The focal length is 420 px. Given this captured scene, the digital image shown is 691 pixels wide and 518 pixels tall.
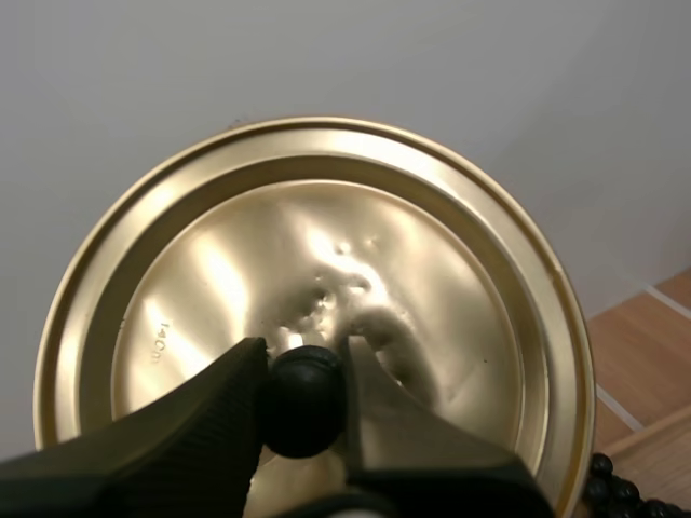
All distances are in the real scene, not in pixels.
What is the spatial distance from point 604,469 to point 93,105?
0.50 meters

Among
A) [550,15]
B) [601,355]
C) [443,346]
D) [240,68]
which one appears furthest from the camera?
[601,355]

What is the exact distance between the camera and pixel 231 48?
0.26 m

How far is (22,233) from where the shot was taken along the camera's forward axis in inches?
11.08

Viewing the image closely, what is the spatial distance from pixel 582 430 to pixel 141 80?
0.29m

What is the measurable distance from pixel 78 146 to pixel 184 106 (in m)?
0.07

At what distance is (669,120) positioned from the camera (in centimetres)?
42.5

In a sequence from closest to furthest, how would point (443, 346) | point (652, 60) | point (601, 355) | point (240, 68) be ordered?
1. point (443, 346)
2. point (240, 68)
3. point (652, 60)
4. point (601, 355)

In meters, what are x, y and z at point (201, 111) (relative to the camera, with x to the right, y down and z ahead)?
(-0.101, -0.098, 0.279)

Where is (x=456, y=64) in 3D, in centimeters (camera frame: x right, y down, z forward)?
(7.8, -14.7, 31.7)

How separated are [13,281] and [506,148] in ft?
1.32

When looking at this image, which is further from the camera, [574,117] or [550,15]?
[574,117]

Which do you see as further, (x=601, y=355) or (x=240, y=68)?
(x=601, y=355)

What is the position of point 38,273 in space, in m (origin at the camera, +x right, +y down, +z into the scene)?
(-0.226, 0.011, 0.298)

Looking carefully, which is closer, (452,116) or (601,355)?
(452,116)

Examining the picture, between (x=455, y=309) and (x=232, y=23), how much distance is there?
0.23 meters

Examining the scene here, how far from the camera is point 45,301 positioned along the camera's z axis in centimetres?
31.0

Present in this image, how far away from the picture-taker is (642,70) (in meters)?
0.38

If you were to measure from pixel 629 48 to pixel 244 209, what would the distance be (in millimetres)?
386

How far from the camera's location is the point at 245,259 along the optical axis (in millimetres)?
154

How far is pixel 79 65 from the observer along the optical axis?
247 mm

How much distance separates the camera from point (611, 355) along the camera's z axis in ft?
1.65

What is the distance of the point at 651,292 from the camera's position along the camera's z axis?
0.56 meters
